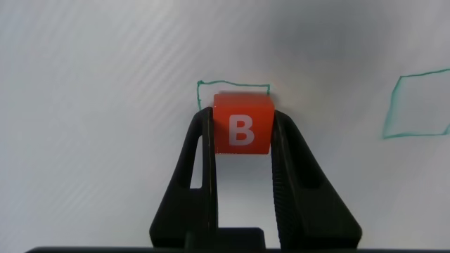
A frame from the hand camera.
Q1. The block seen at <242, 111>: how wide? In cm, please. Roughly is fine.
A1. About 3 centimeters, judging by the image.

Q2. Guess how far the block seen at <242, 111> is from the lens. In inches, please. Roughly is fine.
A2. The depth is 4 inches.

